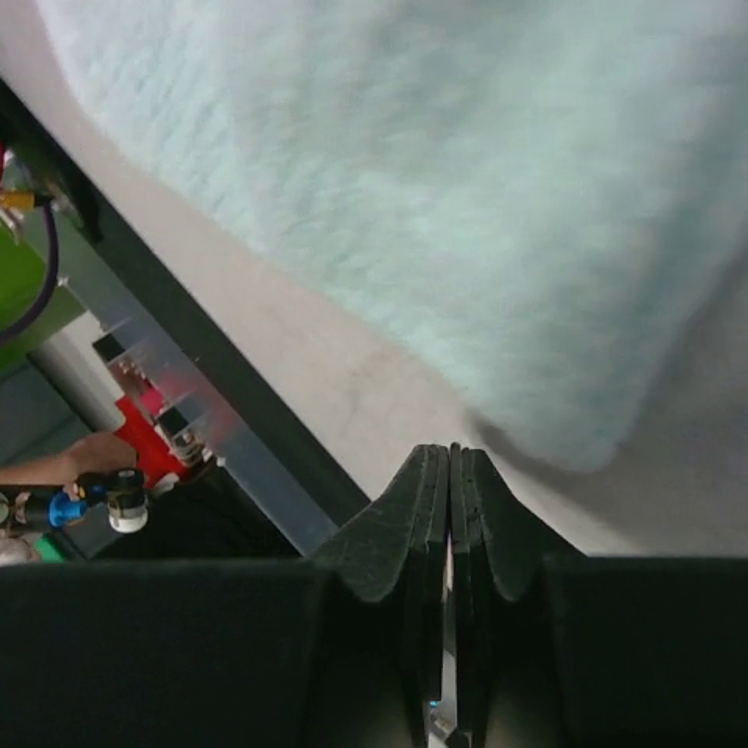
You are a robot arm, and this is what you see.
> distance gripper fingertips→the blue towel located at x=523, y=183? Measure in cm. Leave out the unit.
7.8
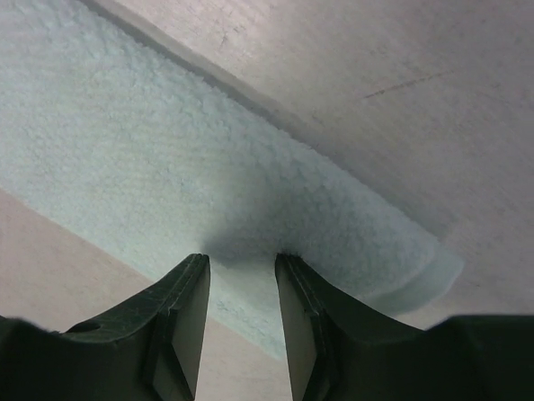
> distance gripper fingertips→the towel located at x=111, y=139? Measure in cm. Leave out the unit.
6.8
